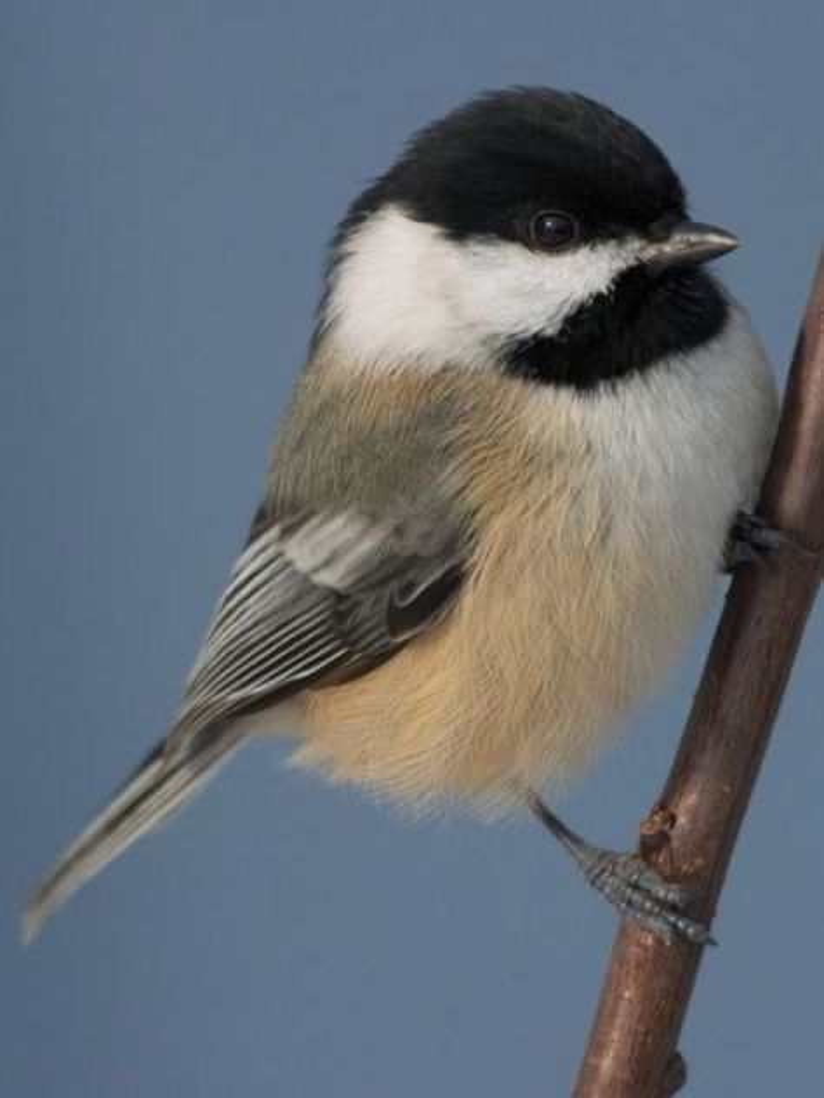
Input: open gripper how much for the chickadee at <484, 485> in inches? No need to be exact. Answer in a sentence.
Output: To grasp the chickadee at <484, 485>, the gripper must open about 2 inches.
